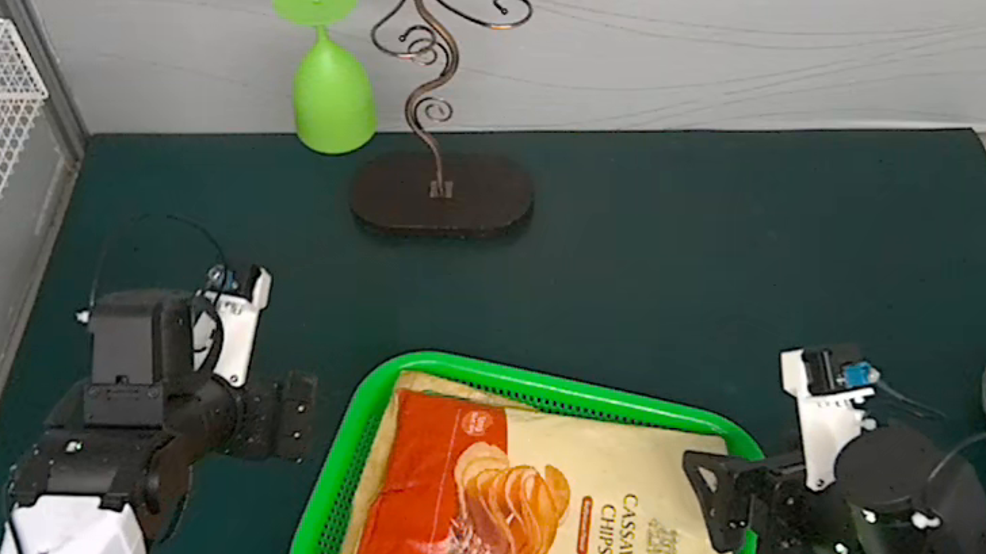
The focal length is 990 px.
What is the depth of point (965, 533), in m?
0.531
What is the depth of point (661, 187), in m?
1.215
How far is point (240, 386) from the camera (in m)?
0.732
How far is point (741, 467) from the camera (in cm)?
64.8
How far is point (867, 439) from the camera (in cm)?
57.6
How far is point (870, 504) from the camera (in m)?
0.539
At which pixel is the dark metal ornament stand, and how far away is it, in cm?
(398, 195), 117.1 cm
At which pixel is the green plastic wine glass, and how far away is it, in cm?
(336, 122), 98.8 cm
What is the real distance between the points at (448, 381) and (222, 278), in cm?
26.9
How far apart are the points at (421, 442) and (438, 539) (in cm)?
9.0
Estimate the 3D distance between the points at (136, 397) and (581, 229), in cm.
64.3
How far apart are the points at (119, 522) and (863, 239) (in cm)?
89.3
